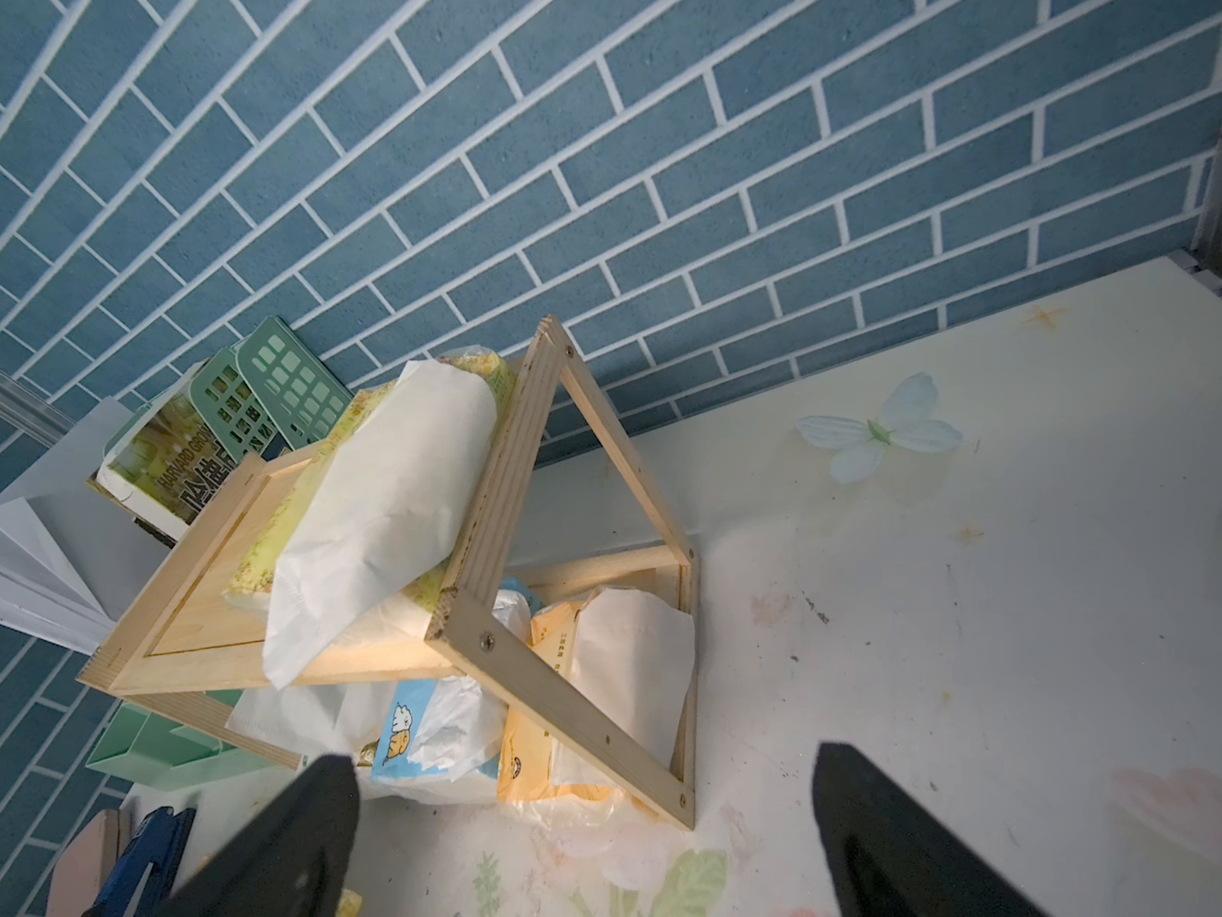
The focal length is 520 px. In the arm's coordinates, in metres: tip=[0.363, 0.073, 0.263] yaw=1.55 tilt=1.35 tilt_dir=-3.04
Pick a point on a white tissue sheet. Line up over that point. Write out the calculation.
White tissue sheet: at (377, 529)
Where the gripper would land: below the picture
Offset right in the picture ≈ -0.072 m
Offset up in the picture ≈ 0.081 m
Picture right, in the arm's axes = (cos(yaw), sin(yaw)) = (cos(1.55), sin(1.55)) = (0.021, 1.000)
Picture up, in the arm's axes = (-sin(yaw), cos(yaw)) = (-1.000, 0.021)
Move = offset right * picture right + offset up * picture up = -0.072 * (0.021, 1.000) + 0.081 * (-1.000, 0.021) = (-0.083, -0.070) m
Goal = tip + move = (0.363, 0.073) + (-0.083, -0.070) = (0.280, 0.003) m
Distance to move = sqrt((-0.083)^2 + (-0.070)^2) = 0.109 m
Lined up already (within 0.02 m)? 0.109 >= 0.02, so no
